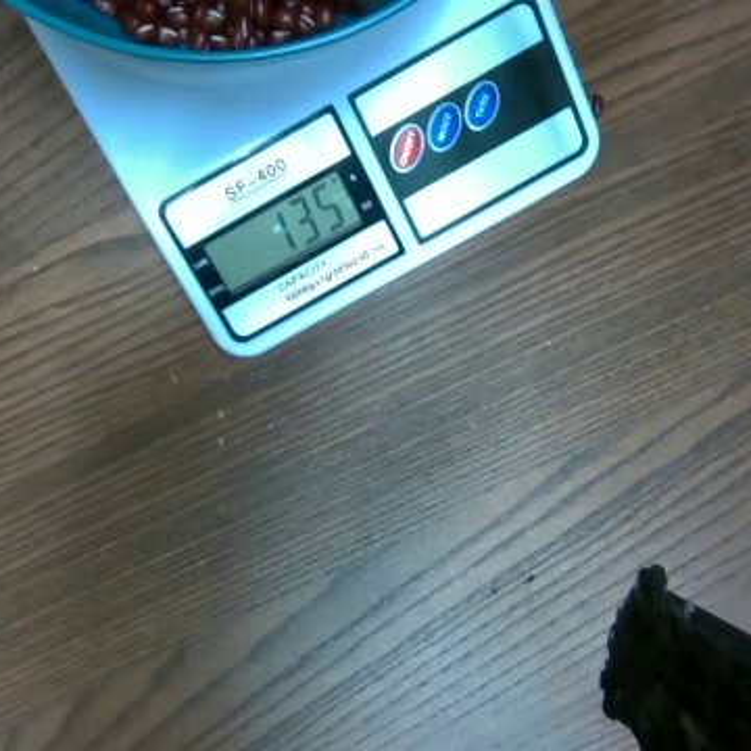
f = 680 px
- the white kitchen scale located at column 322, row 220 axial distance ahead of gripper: 16.4cm
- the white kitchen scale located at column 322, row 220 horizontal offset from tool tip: Right 0.6cm
